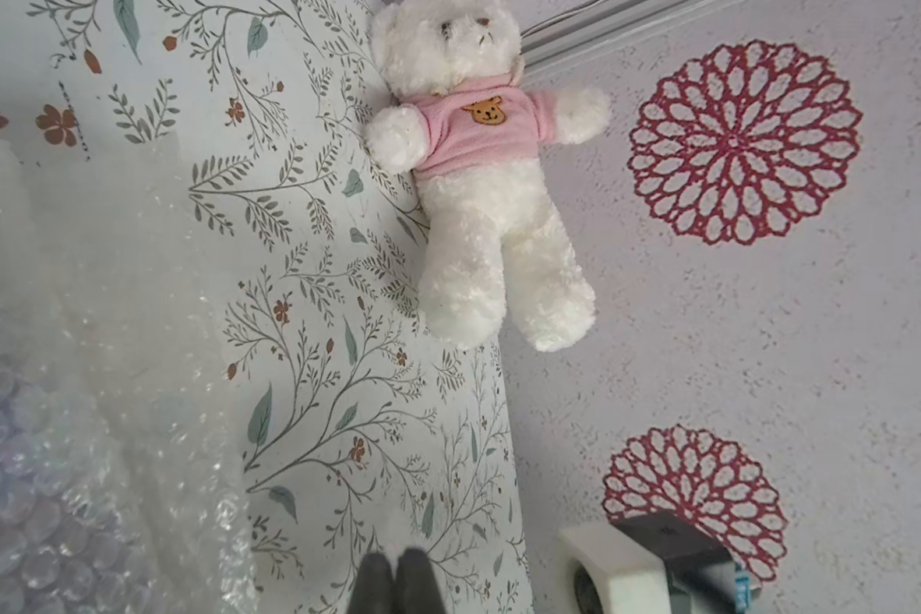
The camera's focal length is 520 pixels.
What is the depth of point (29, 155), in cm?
20.2
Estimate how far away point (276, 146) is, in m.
0.328
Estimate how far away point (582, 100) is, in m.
0.462
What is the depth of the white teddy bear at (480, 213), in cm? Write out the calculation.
Physical size: about 28.3 cm
Edges: (471, 346), (495, 0)
Size in the image = sqrt((495 - 471)^2 + (346 - 0)^2) = 347 px
Depth = focal length * physical size / size in the image = 520 * 28.3 / 347 = 42.4 cm
